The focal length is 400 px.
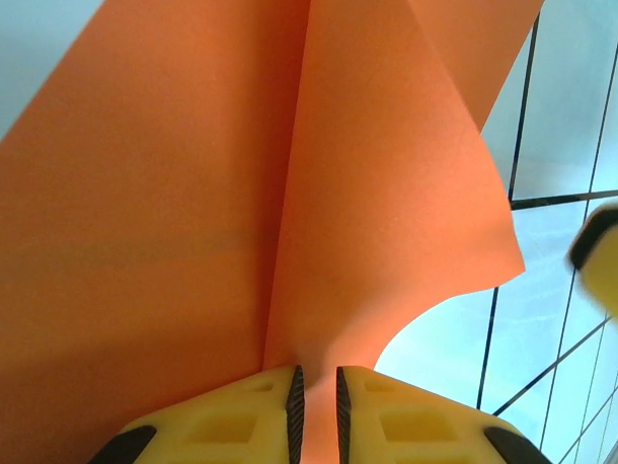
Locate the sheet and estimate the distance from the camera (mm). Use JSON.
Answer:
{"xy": [194, 195], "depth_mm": 71}

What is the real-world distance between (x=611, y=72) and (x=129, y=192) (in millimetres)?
244

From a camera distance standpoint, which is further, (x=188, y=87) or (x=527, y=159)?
(x=527, y=159)

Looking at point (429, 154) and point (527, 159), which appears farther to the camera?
point (527, 159)

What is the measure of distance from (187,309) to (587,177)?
222 millimetres

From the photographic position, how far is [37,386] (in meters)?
0.06

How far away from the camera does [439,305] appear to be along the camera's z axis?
0.13 m

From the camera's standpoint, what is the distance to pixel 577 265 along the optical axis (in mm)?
88

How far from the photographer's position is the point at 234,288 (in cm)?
8.0

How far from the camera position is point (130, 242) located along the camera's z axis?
6.5cm

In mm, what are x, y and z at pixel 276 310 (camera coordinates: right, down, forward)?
(-7, 17, 87)

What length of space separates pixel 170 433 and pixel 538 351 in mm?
210

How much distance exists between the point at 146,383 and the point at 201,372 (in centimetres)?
1.1

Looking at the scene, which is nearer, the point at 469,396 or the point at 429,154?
the point at 429,154

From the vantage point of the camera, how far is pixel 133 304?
6.8cm

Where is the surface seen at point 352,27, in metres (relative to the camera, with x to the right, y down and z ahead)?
(0.008, -0.039, 0.077)

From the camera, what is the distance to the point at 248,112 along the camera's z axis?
7.5cm

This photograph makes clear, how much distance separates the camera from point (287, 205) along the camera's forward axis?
0.08 metres
